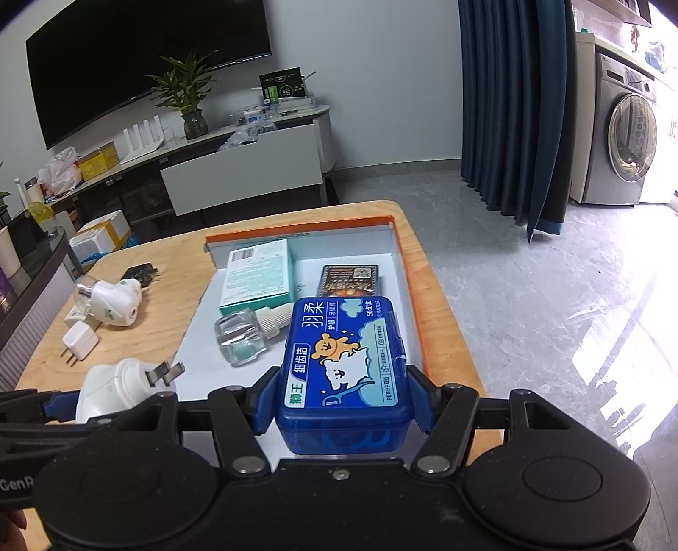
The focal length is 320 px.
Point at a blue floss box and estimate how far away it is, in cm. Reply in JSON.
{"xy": [344, 399], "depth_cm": 11.2}
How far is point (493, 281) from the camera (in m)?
0.864
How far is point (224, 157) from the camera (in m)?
0.978
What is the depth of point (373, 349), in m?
0.132
